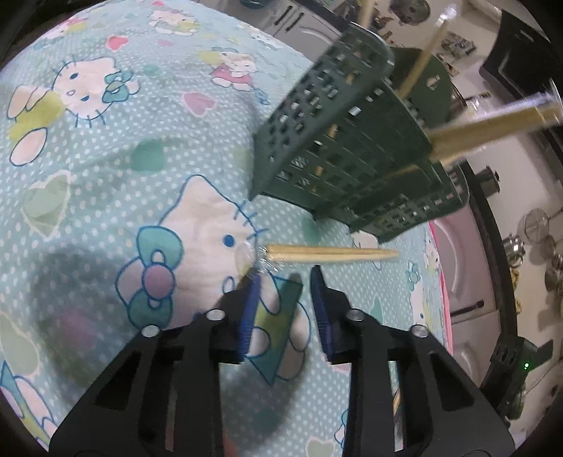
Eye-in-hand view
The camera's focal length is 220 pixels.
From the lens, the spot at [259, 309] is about 4 in away.
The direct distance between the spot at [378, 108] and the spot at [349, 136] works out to 1 in.
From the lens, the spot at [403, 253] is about 10 in away.
